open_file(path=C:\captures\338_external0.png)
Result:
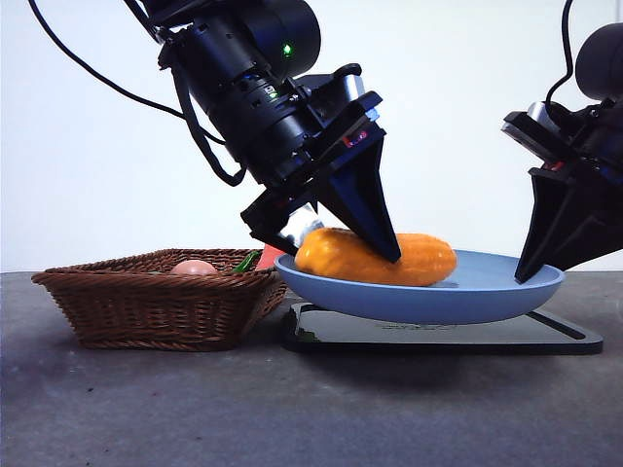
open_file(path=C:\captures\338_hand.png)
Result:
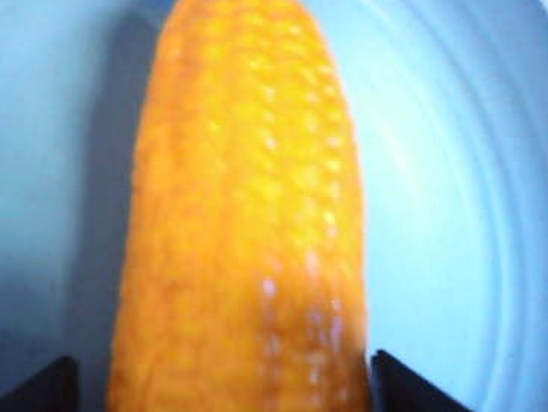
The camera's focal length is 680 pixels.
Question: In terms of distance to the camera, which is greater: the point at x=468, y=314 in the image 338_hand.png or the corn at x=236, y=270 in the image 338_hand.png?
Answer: The point at x=468, y=314 in the image 338_hand.png

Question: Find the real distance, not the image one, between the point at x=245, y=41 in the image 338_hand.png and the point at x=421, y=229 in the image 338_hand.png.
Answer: 0.084 m

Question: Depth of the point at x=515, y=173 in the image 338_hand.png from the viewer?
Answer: 0.196 m

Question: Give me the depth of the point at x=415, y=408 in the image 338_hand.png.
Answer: 0.100 m

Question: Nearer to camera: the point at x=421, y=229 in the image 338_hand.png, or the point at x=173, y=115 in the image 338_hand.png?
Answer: The point at x=173, y=115 in the image 338_hand.png

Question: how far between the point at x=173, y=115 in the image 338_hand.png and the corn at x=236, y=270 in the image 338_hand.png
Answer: 0.034 m

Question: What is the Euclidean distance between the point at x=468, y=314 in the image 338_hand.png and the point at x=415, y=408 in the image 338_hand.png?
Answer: 0.097 m

